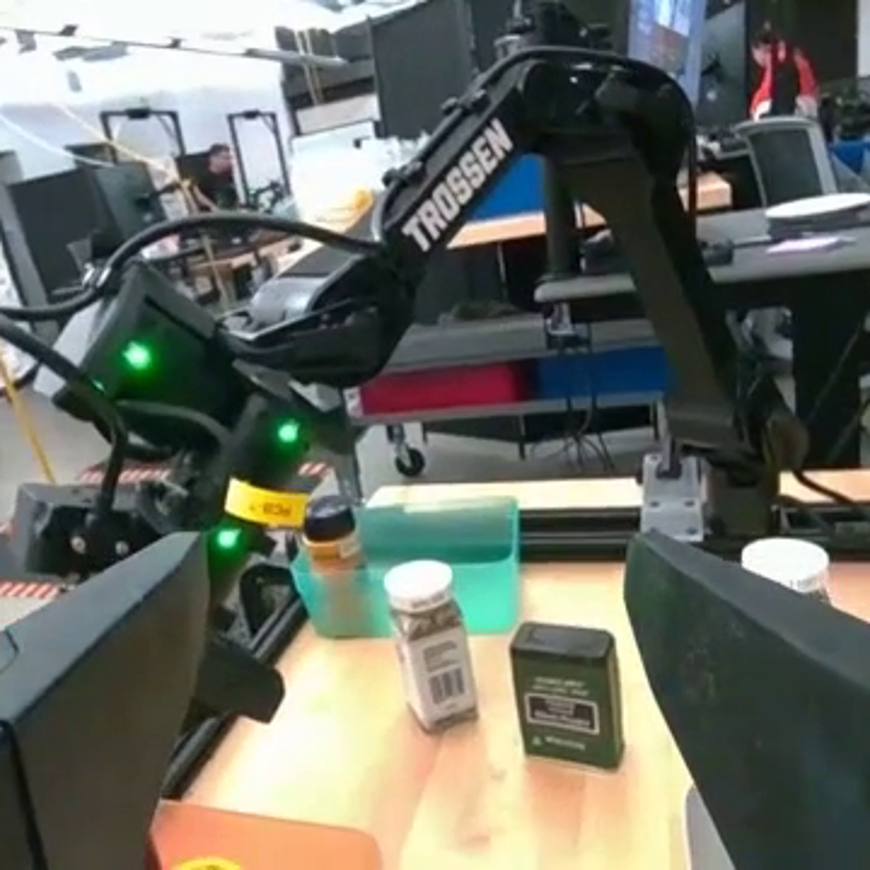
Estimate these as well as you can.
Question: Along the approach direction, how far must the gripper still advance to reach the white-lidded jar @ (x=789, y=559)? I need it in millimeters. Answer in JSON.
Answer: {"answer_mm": 306}

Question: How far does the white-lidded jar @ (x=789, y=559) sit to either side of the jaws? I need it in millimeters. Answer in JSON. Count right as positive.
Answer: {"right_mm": 248}

